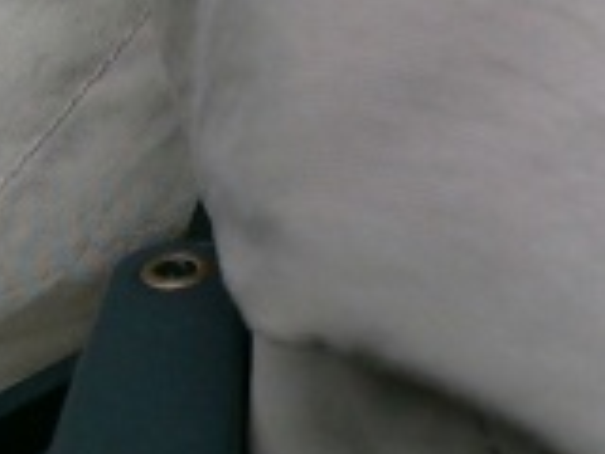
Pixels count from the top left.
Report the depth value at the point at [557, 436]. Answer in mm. 63mm
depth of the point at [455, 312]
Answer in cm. 6.3cm
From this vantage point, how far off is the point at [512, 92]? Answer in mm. 65mm
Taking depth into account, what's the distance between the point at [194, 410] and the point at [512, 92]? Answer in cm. 3.5cm
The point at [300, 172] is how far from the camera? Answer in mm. 66mm
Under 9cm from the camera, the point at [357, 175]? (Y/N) Y
